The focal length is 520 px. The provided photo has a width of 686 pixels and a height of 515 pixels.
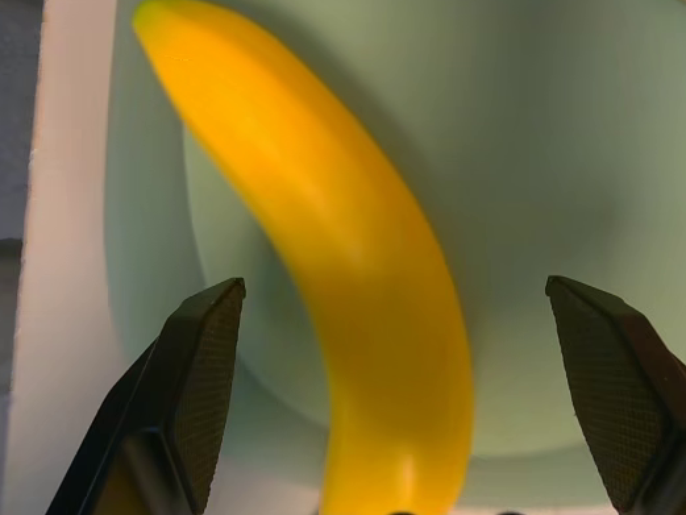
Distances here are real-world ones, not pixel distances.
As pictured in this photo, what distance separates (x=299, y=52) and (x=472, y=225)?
0.067m

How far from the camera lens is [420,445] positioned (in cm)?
12.5

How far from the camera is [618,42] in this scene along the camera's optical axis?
14.0cm

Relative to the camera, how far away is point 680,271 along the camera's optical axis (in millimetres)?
145

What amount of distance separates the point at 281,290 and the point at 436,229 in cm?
4.7

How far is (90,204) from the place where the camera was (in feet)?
0.480

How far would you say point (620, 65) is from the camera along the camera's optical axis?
140mm

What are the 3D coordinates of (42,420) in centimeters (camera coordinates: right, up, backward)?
(-8.9, -4.9, -15.3)

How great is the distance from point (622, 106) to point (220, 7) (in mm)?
112

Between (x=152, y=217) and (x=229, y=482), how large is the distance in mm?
80

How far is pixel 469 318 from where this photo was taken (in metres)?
0.146

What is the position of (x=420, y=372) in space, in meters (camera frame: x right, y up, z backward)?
(0.019, -0.027, -0.123)

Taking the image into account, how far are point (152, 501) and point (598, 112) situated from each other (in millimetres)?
141

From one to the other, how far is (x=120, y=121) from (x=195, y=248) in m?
0.040

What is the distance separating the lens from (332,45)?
139mm

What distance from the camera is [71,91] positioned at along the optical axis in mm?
144

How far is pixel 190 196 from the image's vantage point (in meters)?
0.145

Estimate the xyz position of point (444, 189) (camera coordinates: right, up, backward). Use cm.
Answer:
(2.8, 1.9, -14.2)
